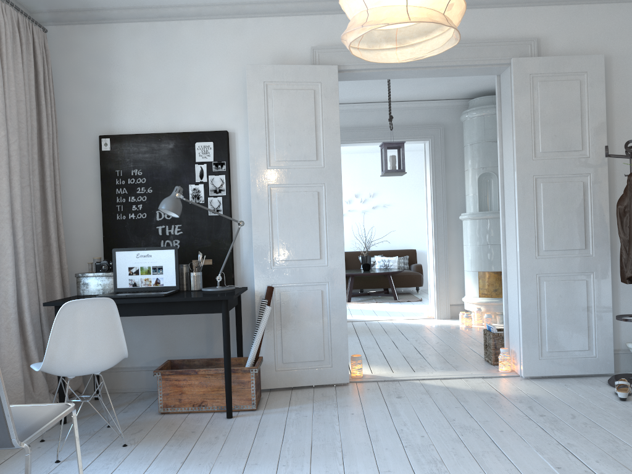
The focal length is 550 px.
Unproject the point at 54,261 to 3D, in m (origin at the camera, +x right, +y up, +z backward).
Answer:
(-1.80, -0.10, -3.77)

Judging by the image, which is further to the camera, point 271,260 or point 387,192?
point 387,192

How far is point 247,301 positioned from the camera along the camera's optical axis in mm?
4093

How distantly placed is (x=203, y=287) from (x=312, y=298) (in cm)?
81

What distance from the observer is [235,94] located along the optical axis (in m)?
4.08

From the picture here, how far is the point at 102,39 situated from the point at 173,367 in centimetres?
247

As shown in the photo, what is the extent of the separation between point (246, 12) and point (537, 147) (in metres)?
2.34

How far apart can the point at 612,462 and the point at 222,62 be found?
3.50 meters

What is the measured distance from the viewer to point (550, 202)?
157 inches

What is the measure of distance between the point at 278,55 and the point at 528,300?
258cm

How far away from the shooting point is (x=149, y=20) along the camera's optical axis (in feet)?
13.3

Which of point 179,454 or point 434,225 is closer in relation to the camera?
point 179,454

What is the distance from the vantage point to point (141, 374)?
13.4ft

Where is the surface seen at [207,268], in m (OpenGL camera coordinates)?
(-0.80, -0.16, -4.03)

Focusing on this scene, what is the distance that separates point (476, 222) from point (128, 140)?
4.21m

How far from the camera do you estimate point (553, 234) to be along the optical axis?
3.99 metres

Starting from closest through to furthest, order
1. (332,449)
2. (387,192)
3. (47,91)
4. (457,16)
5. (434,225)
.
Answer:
(457,16)
(332,449)
(47,91)
(434,225)
(387,192)

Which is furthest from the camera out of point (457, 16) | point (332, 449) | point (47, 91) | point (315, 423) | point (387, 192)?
point (387, 192)

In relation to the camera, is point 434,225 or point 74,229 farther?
point 434,225

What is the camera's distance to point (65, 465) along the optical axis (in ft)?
8.95

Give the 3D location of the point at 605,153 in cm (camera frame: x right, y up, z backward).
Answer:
(200, 65, -378)

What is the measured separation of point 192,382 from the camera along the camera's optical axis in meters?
3.50

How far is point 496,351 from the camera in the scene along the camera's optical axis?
4.48 m
